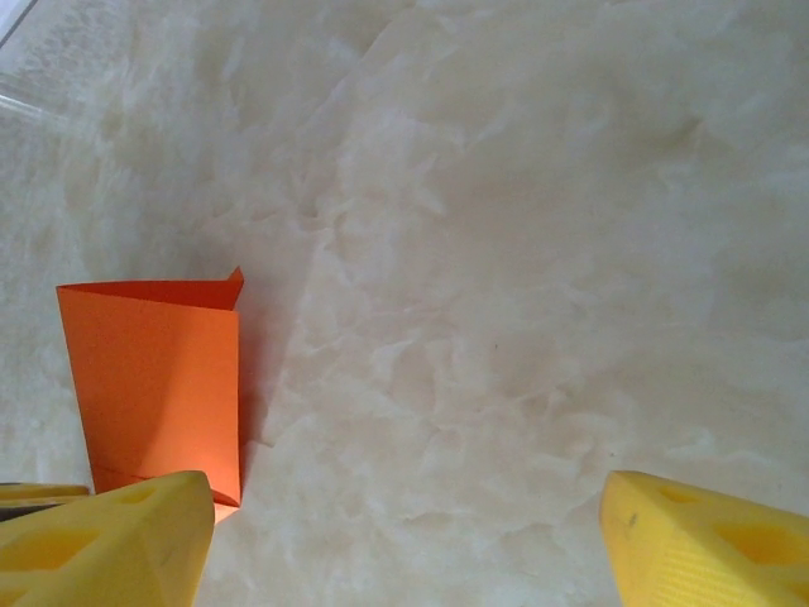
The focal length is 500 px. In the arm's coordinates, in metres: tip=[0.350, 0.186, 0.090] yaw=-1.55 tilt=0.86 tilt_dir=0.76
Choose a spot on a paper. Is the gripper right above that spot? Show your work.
Paper: pixel (159, 380)
Spot straight below the gripper: (561, 449)
Offset right in the image ≈ -0.180 m
Offset up in the image ≈ 0.022 m
Image right, in the arm's axes = (cos(yaw), sin(yaw)) = (cos(-1.55), sin(-1.55)) = (0.021, -1.000)
Image up, in the arm's axes = (-sin(yaw), cos(yaw)) = (1.000, 0.021)
Move = offset right × image right + offset up × image up = -0.180 × (0.021, -1.000) + 0.022 × (1.000, 0.021) = (0.018, 0.180) m
Target = tip + move = (0.350, 0.186) + (0.018, 0.180) = (0.368, 0.366) m
Length of the move = √(0.018² + 0.180²) = 0.181 m
Lined up (within 0.02 m)? 0.181 ≥ 0.02, so no
